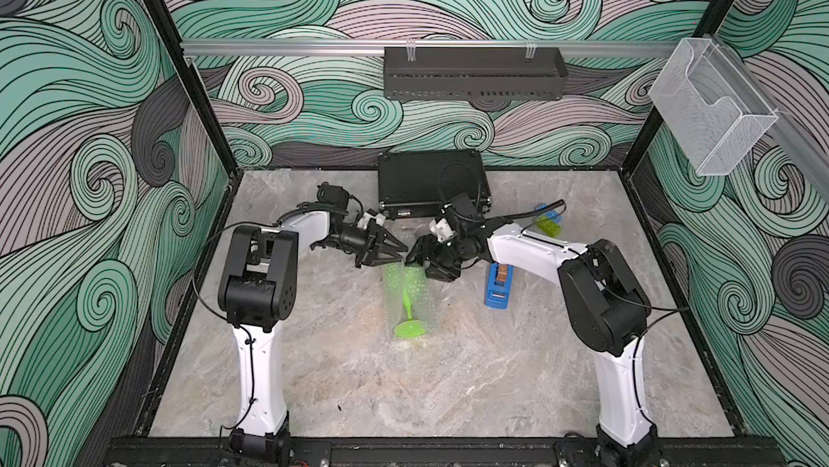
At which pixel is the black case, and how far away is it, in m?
(433, 192), 0.816 m
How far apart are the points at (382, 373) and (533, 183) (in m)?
0.68
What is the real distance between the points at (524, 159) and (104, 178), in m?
1.04
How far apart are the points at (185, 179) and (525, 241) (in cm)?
84.1
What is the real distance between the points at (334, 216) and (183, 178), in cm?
47.0
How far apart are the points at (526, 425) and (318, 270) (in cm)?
56.4
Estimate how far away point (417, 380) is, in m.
0.85
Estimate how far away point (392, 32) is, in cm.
97.8
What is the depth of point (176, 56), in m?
0.98
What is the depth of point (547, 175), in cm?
123.4
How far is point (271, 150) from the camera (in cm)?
123.8
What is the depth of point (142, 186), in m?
0.88
